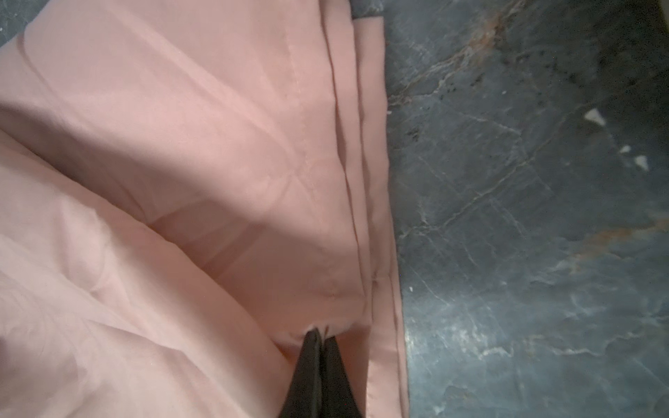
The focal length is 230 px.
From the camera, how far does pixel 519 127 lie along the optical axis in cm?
10.8

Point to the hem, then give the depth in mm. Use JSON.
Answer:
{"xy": [376, 217], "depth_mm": 123}

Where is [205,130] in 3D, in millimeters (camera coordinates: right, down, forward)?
(-62, -38, 123)

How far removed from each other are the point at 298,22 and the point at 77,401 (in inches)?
10.81

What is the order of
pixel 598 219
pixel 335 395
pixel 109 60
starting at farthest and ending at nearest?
pixel 109 60 > pixel 598 219 > pixel 335 395

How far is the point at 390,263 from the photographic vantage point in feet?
0.408

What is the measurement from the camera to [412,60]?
0.117 m

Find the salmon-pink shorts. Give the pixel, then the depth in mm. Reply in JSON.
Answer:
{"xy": [181, 145], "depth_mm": 127}

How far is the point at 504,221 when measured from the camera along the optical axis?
11.2 centimetres

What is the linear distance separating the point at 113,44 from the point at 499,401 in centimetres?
26.9

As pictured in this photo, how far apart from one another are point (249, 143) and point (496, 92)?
0.121 m

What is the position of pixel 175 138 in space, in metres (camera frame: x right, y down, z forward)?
(-0.081, -0.035, 0.127)

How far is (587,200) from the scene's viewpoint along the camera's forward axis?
0.338 ft

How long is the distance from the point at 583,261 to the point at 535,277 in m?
0.019

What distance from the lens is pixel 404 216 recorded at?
0.124 m

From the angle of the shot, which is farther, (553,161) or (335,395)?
(553,161)

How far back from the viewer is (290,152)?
120 millimetres

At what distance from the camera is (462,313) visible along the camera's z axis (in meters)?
0.120

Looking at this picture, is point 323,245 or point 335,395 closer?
point 335,395
